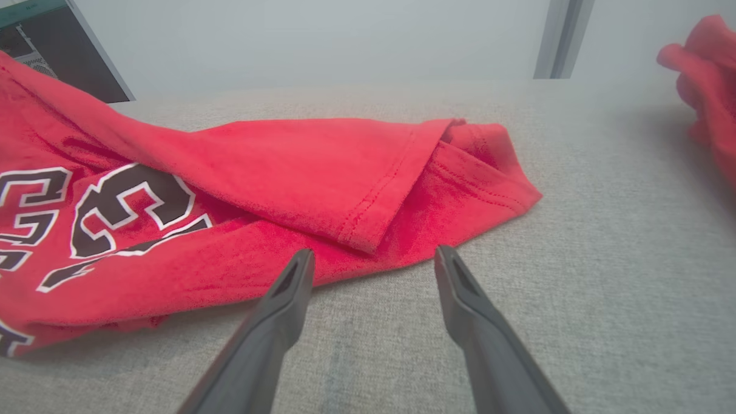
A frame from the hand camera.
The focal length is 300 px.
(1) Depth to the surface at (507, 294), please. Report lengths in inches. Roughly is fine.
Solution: 5 in
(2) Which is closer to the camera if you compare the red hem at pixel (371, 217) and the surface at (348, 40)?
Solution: the red hem at pixel (371, 217)
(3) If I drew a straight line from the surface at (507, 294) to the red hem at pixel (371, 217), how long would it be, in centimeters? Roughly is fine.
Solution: 7 cm
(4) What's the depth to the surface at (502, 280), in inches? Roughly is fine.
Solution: 5 in
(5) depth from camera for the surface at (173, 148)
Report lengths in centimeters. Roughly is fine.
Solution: 16 cm
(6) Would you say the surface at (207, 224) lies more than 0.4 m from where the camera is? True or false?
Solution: false
